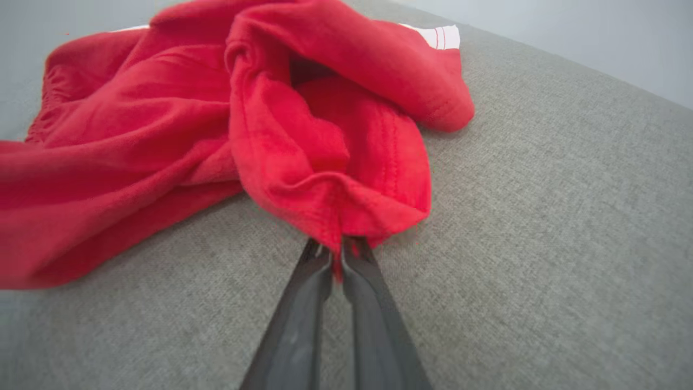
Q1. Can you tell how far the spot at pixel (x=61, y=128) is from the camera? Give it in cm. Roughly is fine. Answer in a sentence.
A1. I'd say 9 centimetres.

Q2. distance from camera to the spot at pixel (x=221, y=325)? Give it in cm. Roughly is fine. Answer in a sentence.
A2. I'd say 9 centimetres.

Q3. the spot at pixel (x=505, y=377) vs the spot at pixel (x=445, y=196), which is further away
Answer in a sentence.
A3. The farther one is the spot at pixel (x=445, y=196).

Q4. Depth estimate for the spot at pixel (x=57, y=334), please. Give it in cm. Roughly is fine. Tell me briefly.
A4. About 9 centimetres.

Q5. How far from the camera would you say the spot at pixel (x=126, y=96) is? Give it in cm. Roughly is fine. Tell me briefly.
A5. 9 centimetres, roughly.

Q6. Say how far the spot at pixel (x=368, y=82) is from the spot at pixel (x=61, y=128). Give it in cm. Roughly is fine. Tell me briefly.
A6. Approximately 11 centimetres.

